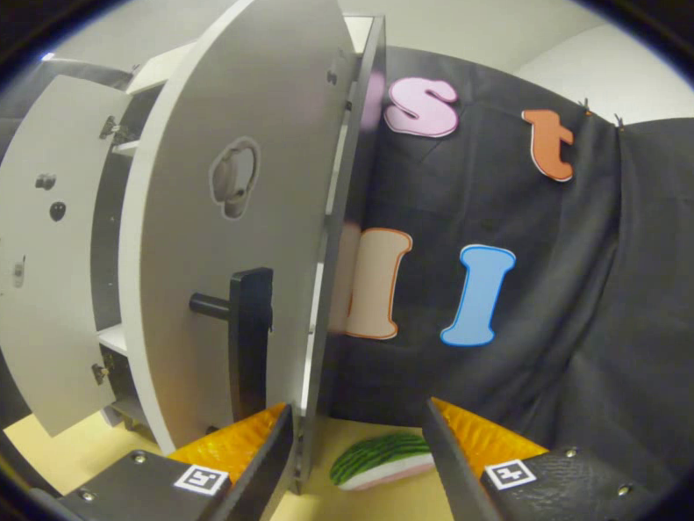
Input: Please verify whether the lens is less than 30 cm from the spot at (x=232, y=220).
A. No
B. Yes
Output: B
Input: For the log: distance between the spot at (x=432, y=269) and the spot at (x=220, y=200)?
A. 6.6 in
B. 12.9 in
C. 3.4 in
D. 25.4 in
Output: D
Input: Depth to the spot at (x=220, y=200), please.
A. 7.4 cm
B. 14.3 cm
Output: B
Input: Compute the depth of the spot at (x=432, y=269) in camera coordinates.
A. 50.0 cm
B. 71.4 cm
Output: B
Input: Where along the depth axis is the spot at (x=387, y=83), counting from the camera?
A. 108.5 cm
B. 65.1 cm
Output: B
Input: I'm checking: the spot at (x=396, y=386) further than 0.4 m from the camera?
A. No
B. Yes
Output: B
